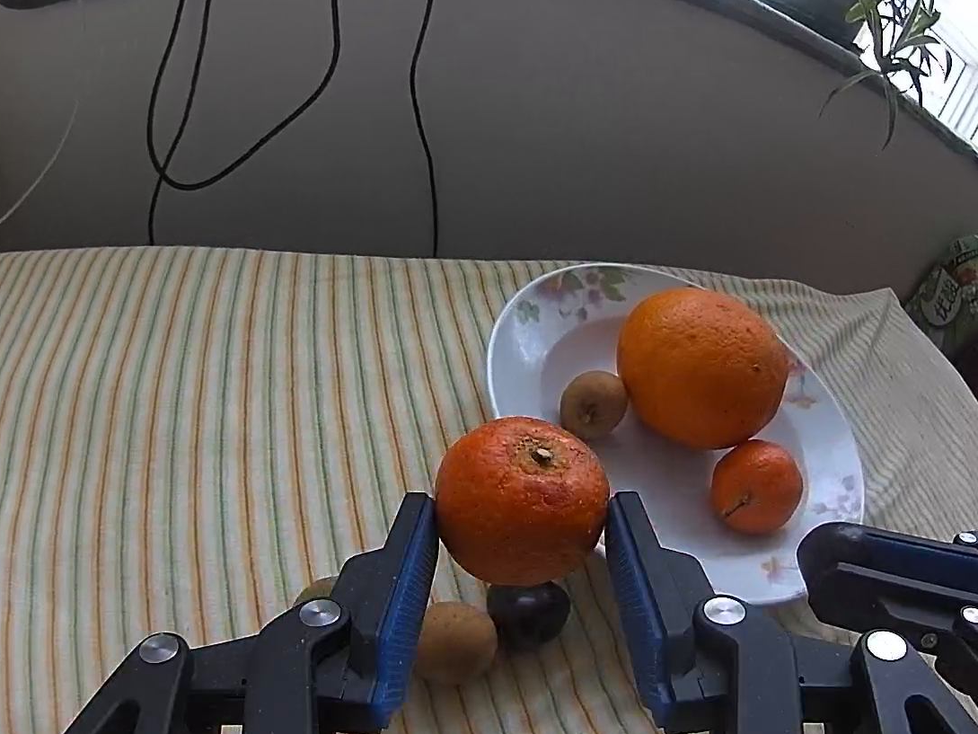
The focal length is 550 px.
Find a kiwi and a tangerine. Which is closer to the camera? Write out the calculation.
Kiwi: pixel (594, 402), depth ≈ 21.1 cm
Tangerine: pixel (520, 499), depth ≈ 10.7 cm
Depths: 10.7 < 21.1
Closer: tangerine
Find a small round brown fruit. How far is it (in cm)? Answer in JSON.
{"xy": [460, 638], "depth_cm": 14.0}
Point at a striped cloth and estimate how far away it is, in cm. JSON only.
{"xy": [66, 455], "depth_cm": 15.0}
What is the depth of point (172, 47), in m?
0.26
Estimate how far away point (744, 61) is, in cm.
39.5
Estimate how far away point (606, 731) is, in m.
0.14
